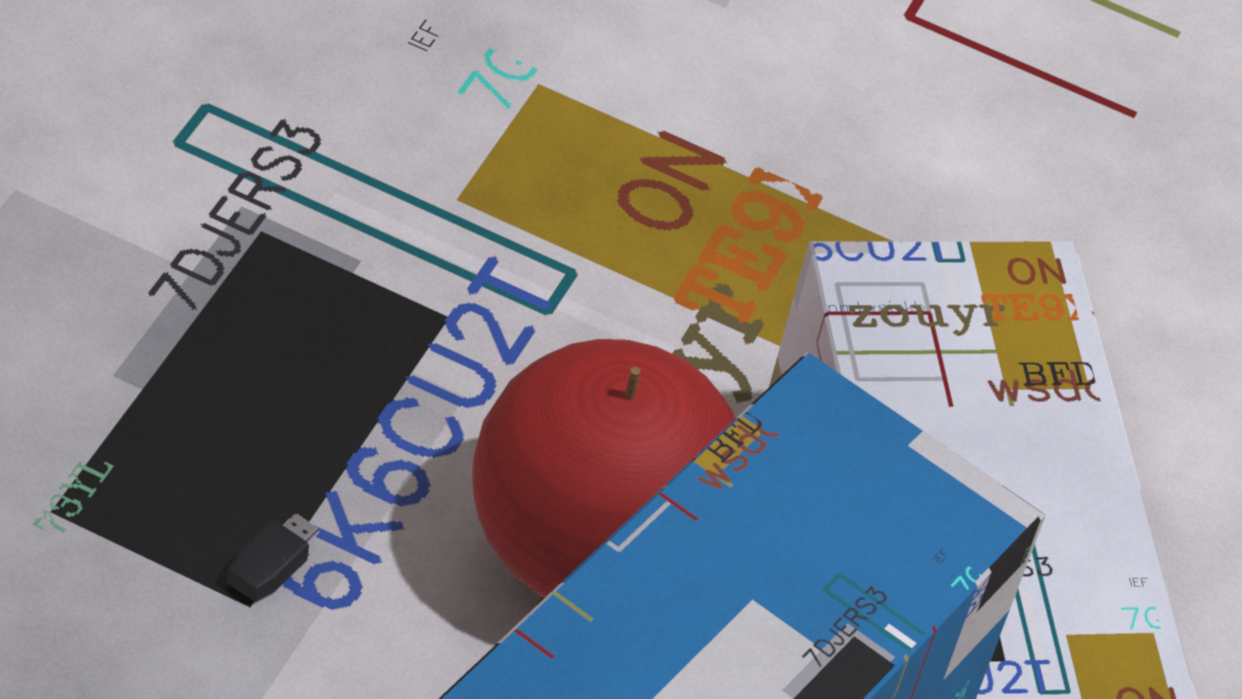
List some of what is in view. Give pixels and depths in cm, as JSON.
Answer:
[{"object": "plug", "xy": [271, 557], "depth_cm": 98.8}]

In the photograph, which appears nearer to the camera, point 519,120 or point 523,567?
point 523,567

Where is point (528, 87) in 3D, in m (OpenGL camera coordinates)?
(-0.027, 0.076, -1.119)

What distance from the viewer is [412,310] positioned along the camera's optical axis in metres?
1.058

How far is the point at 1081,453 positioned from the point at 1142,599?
0.045 metres

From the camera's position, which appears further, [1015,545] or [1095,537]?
[1095,537]

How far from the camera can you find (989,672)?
2.994 ft

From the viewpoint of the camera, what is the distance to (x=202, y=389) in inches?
40.54

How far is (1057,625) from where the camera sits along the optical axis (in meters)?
0.925

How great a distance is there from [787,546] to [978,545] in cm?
3.9

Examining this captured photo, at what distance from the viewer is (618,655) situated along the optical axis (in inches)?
28.96

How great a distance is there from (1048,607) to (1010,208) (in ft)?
0.703

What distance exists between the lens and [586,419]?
0.960m

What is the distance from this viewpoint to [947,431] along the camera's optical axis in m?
0.958

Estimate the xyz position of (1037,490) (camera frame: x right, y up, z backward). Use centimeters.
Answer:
(10.3, -3.5, -95.0)

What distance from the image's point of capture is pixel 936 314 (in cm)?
98.3

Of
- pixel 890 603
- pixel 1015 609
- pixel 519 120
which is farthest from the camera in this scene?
pixel 519 120

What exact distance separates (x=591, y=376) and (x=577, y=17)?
20.1cm
